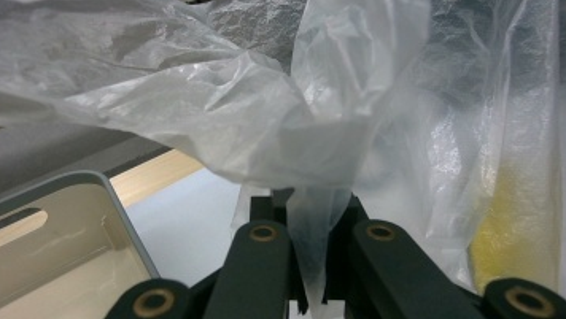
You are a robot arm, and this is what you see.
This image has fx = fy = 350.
The depth of the surface at 78,191 is 28 cm.
The depth gap between the surface at 328,269 and the farther surface at 158,249 is 24 cm.
Of the two, the surface at 62,183 and the surface at 58,170, the one nearest the camera is the surface at 62,183.
The nearer to the camera, of the surface at 104,134 and the surface at 420,262, is the surface at 420,262.
